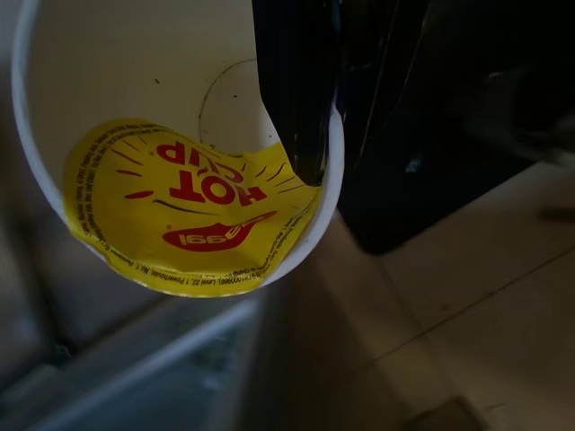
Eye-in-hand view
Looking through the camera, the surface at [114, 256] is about 82 millimeters away.
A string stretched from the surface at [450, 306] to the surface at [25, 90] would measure 740 millimeters.
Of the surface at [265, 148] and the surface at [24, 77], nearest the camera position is the surface at [24, 77].
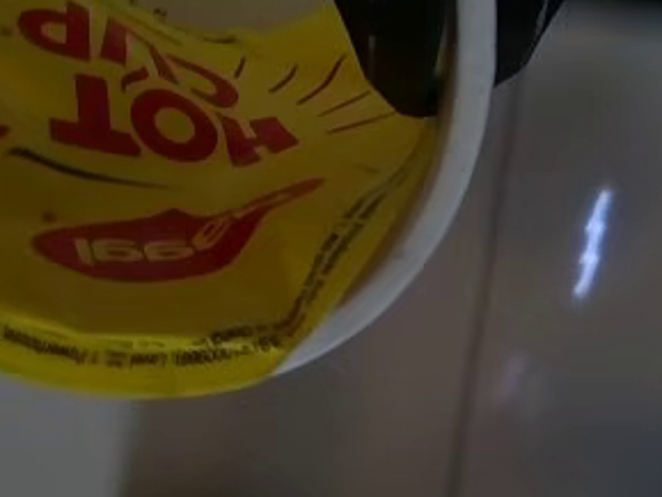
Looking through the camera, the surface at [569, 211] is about 710 millimeters away.
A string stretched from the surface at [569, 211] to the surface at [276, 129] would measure 612 millimeters.
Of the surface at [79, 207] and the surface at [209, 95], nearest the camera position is the surface at [79, 207].
